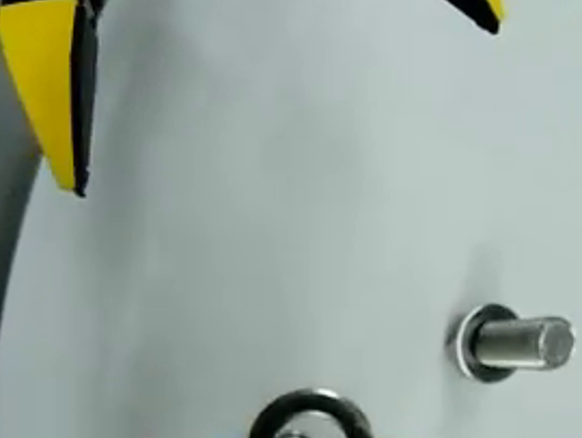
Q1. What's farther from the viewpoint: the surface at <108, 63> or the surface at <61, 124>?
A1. The surface at <108, 63>.

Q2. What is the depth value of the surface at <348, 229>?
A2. 20.5 cm.

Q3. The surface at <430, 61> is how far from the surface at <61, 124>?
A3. 19.7 cm.

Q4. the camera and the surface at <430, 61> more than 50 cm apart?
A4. No.

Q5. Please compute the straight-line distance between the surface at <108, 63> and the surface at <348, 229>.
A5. 15.4 cm.

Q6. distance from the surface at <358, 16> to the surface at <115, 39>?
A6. 13.5 cm.

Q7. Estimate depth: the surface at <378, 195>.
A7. 21.0 cm.

